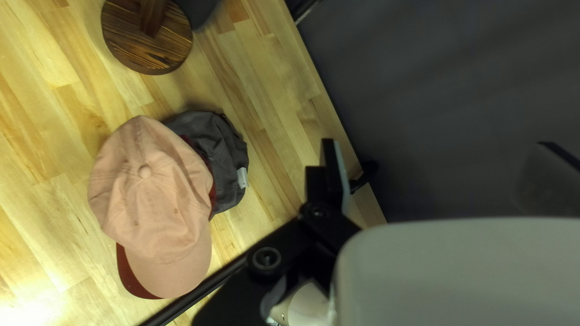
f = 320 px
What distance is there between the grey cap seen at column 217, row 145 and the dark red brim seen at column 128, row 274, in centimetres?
25.0 centimetres.

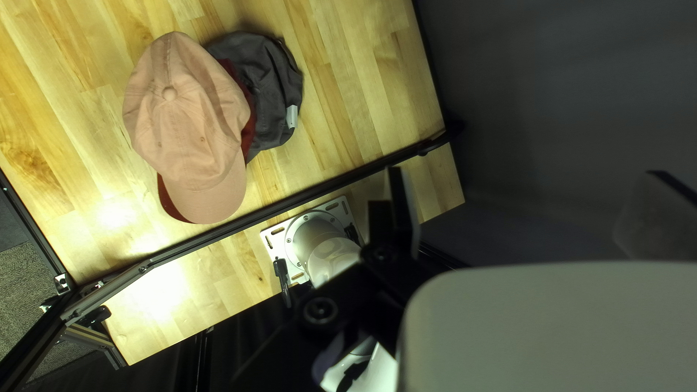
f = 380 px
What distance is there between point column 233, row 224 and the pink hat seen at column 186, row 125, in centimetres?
22.5 centimetres.

